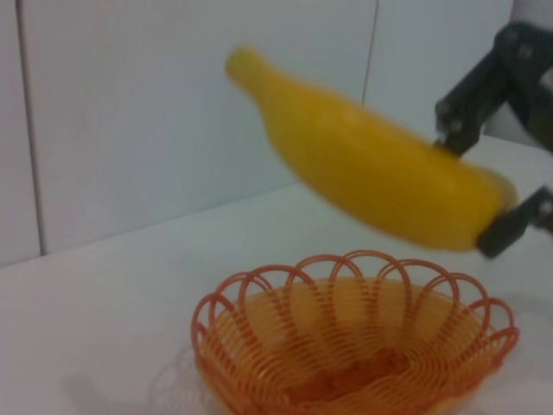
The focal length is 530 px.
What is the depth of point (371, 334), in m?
0.318
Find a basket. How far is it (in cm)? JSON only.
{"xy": [354, 341], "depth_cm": 31.2}
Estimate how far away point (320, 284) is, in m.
0.328
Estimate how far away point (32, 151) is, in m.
0.364
